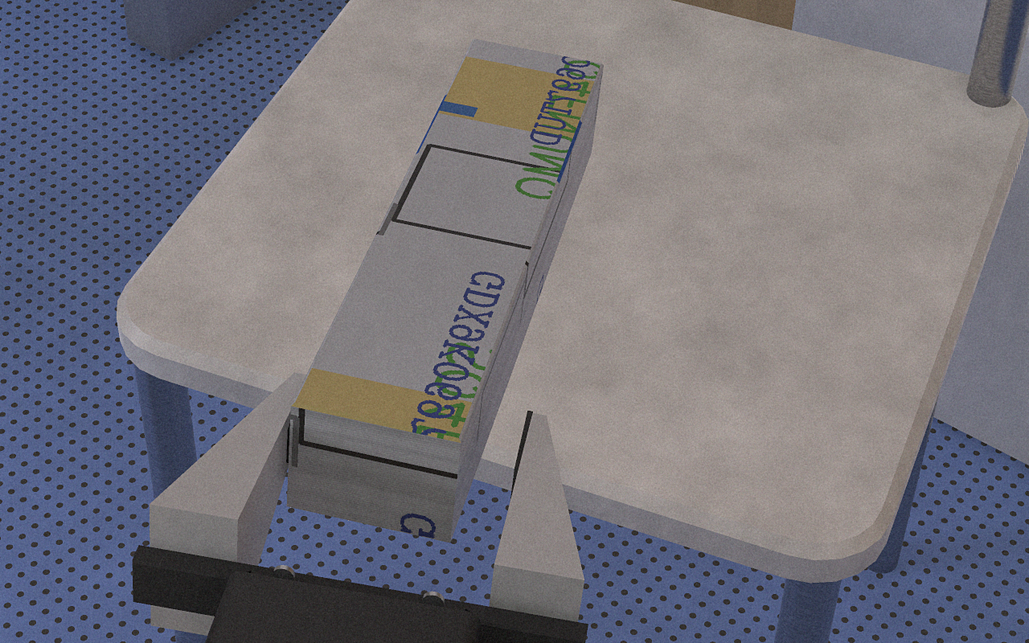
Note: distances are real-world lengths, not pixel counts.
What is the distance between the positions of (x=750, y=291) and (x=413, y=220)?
609mm

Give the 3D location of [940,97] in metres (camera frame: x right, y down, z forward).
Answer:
(0.265, -0.139, 1.280)

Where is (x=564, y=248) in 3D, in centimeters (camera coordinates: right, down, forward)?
(2.9, -4.1, 117.3)

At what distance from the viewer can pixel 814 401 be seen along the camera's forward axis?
1092 millimetres

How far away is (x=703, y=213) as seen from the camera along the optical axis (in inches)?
47.13

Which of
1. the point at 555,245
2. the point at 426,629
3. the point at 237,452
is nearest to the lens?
the point at 426,629

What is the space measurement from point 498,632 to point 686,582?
114.3cm

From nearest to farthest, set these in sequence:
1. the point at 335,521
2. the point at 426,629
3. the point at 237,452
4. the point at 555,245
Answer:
the point at 426,629, the point at 237,452, the point at 555,245, the point at 335,521

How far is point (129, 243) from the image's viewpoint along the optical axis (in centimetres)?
184.5

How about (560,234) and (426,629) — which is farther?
(560,234)

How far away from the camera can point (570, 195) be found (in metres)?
0.62

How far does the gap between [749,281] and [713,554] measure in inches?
7.17

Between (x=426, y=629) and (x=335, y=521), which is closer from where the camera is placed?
(x=426, y=629)

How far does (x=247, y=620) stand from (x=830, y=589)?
0.65m

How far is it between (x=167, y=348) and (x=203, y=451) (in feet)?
1.87

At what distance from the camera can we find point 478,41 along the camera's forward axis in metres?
0.65

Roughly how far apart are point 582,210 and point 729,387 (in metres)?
0.16

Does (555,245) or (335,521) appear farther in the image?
(335,521)

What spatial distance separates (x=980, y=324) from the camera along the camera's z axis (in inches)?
63.75

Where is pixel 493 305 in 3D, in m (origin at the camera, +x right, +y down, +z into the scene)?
(-0.006, -0.004, 0.536)

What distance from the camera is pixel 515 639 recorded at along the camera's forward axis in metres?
0.46

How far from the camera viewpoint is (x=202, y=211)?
118.8cm

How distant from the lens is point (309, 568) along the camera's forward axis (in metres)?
1.59
